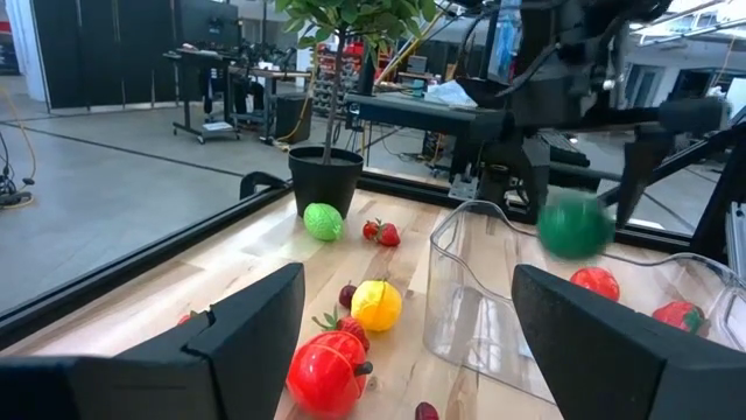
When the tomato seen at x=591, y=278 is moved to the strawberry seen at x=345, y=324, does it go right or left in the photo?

left

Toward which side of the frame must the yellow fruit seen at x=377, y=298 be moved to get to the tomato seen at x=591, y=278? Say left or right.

right

